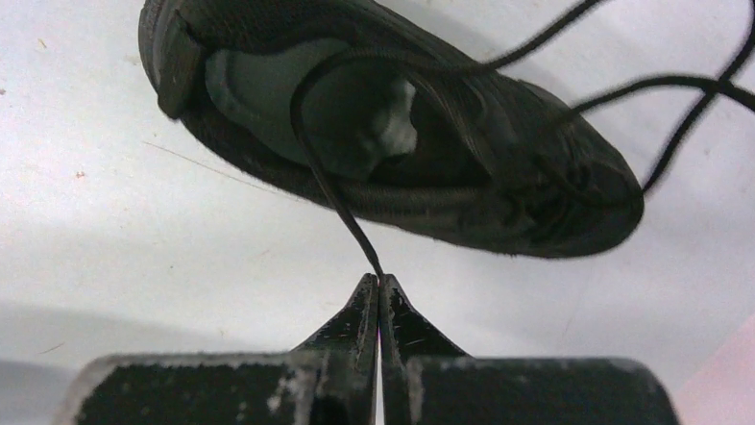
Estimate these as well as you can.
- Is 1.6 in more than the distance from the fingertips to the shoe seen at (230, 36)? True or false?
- false
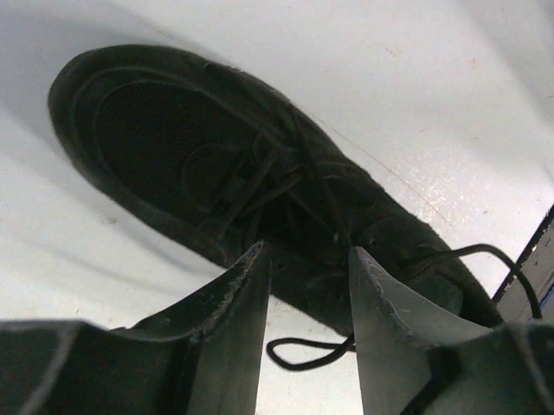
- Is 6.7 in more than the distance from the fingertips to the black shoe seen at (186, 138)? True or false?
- true
